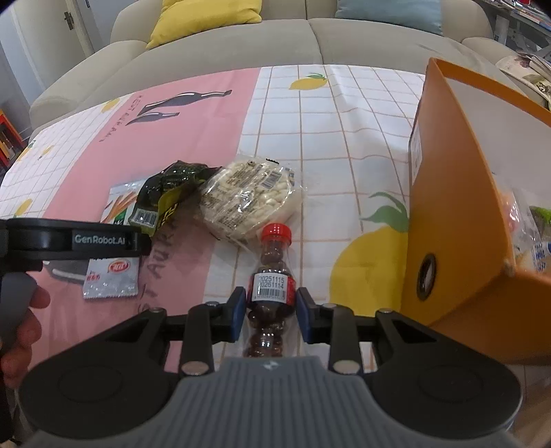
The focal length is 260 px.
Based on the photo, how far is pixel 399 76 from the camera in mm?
375

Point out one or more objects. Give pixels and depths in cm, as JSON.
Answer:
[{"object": "bottle", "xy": [272, 293], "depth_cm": 13.2}]

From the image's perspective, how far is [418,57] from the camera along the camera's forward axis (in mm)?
437

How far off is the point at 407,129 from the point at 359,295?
0.752 feet

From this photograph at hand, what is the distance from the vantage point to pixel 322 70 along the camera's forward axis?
39.2 cm

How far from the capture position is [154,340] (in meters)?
0.068

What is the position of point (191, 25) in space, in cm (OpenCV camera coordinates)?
(-28.8, -74.0, 66.4)

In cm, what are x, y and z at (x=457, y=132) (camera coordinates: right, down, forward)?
(10.0, -5.4, 10.4)

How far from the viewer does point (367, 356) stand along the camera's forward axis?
134mm

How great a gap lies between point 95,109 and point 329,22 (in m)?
0.795

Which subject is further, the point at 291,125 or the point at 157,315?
the point at 291,125

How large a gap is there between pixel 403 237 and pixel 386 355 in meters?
0.147

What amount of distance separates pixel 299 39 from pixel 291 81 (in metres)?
0.327

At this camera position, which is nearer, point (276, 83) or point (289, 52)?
point (276, 83)

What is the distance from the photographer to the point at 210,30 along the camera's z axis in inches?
26.16

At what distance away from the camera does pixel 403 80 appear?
36.4 centimetres

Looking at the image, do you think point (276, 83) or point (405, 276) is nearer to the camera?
point (405, 276)

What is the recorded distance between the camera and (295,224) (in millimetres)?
209
